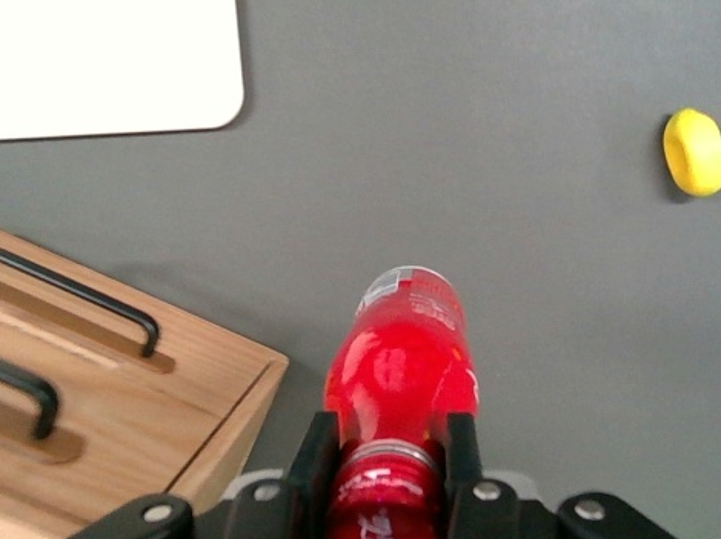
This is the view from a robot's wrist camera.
<question>Guess how far the bottle at <400, 367> is from the lens.</question>
<answer>The bottle at <400, 367> sits about 6.6 inches away.</answer>
<question>Depth to the spot at <506, 258>, please.</question>
<answer>Its depth is about 23.7 inches.</answer>
<question>Who is nearer to the camera, the spot at <363, 529> or the spot at <703, 260>?</question>
<answer>The spot at <363, 529> is closer to the camera.</answer>
<question>Looking at this photo, what's the depth of the spot at <681, 361>?</question>
<answer>I'd estimate 23.9 inches.</answer>
